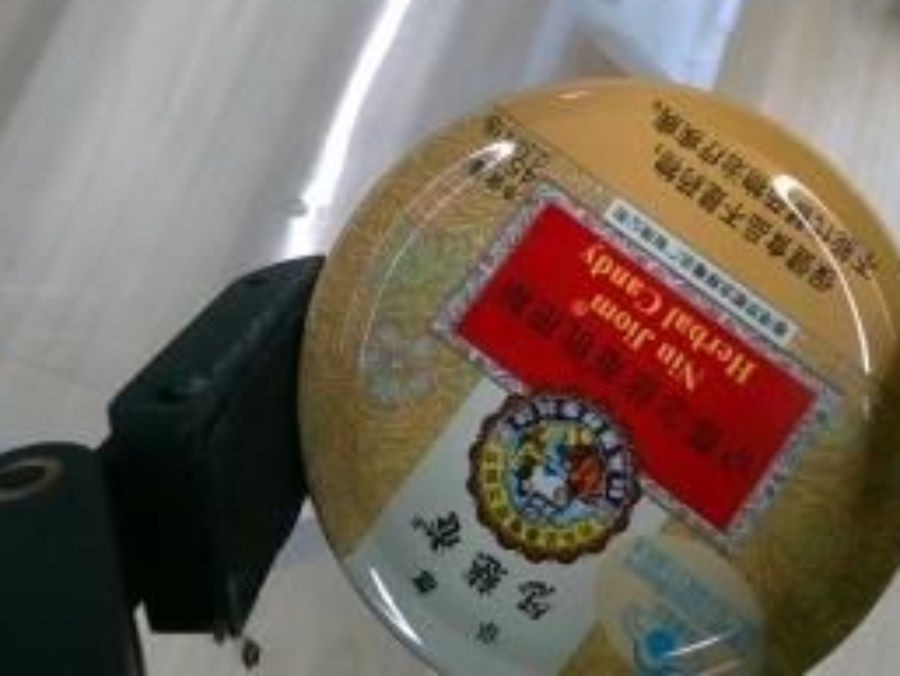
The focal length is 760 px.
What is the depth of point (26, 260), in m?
0.242
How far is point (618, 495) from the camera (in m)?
0.078
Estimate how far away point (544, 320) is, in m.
0.079
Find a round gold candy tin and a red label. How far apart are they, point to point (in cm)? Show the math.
Round gold candy tin: pixel (621, 380), depth ≈ 7.8 cm
Red label: pixel (579, 320), depth ≈ 7.9 cm
Gap across the image ≈ 0.7 cm
Depth gap = 7.9 - 7.8 = 0.1 cm
Total distance = sqrt(gap across the image^2 + depth gap^2) = sqrt(0.7^2 + 0.1^2) = 0.7 cm
